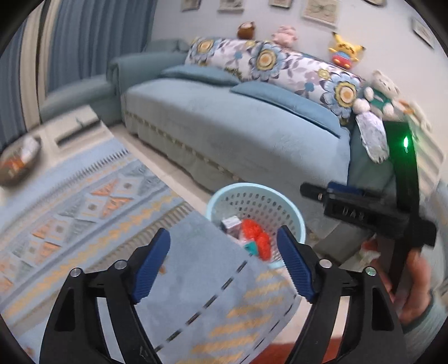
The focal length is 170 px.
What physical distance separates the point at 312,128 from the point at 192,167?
0.636m

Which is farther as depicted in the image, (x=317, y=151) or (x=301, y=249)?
(x=317, y=151)

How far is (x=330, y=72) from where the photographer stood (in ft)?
2.412

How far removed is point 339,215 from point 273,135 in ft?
1.721

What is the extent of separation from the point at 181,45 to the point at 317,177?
194.9 centimetres

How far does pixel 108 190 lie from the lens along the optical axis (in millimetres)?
329

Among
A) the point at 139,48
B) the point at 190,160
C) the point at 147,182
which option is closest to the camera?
the point at 147,182

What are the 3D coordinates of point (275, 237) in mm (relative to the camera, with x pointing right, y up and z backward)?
(172, -177, -542)

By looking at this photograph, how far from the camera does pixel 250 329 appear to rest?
7.33 inches

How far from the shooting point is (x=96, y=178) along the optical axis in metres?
0.347

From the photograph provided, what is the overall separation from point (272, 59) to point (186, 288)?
124.5 cm

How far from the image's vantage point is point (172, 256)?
258 millimetres

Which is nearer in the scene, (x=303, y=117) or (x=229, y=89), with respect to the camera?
(x=303, y=117)

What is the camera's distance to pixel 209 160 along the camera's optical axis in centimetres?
79.2

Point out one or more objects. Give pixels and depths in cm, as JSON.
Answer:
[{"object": "cloth-covered table", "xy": [84, 201], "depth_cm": 29.1}]

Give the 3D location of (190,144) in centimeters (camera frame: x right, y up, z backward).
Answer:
(-16.3, 19.7, -82.0)

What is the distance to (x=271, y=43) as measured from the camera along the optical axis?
2.904 feet

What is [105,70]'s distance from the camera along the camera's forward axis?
1.497 metres
